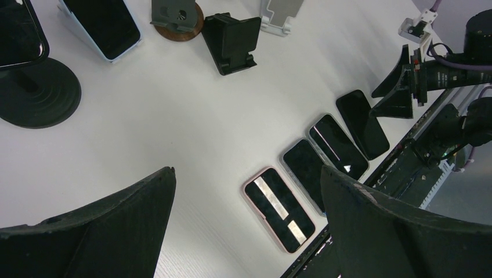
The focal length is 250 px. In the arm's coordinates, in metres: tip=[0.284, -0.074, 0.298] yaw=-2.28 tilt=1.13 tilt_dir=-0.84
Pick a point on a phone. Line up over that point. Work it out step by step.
Phone: pixel (268, 194)
Going straight down, the gripper lands at: (201, 188)
Error right in the picture ≈ 0.117 m
Error up in the picture ≈ -0.009 m
Picture right, in the arm's axes = (cos(yaw), sin(yaw)) = (cos(-2.28), sin(-2.28)) = (-0.651, -0.759)
Picture up, in the arm's axes = (-sin(yaw), cos(yaw)) = (0.759, -0.651)
Move = error right × picture right + error up × picture up = 0.117 × (-0.651, -0.759) + (-0.009) × (0.759, -0.651) = (-0.083, -0.083) m
Goal = tip + move = (0.284, -0.074) + (-0.083, -0.083) = (0.201, -0.157) m
Distance to move = √((-0.083)² + (-0.083)²) = 0.117 m
Lined up before moving (within 0.02 m)? 0.117 ≥ 0.02, so no
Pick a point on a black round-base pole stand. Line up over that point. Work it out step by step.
Black round-base pole stand: pixel (40, 88)
Going straight down, the gripper lands at: (201, 188)
Error right in the picture ≈ -0.242 m
Error up in the picture ≈ 0.141 m
Picture right, in the arm's axes = (cos(yaw), sin(yaw)) = (cos(-2.28), sin(-2.28)) = (-0.651, -0.759)
Picture up, in the arm's axes = (-sin(yaw), cos(yaw)) = (0.759, -0.651)
Move = error right × picture right + error up × picture up = -0.242 × (-0.651, -0.759) + 0.141 × (0.759, -0.651) = (0.265, 0.092) m
Goal = tip + move = (0.284, -0.074) + (0.265, 0.092) = (0.549, 0.018) m
Distance to move = √(0.265² + 0.092²) = 0.281 m
Lined up before moving (within 0.02 m)? 0.281 ≥ 0.02, so no
